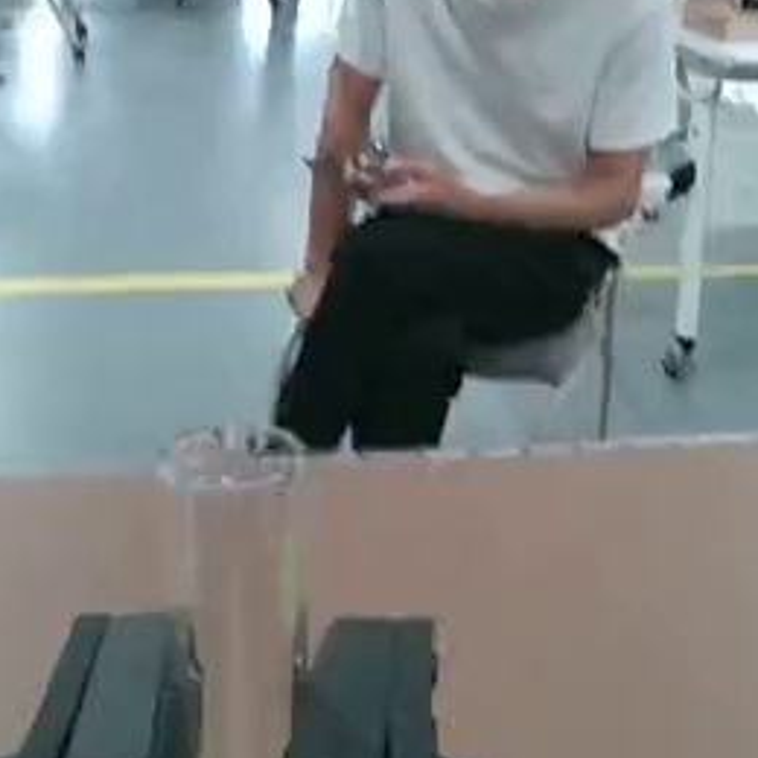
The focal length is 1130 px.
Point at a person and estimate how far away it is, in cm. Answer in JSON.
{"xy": [491, 135], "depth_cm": 151.5}
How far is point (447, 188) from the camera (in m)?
1.441
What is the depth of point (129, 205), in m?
3.269
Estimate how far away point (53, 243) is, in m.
2.966
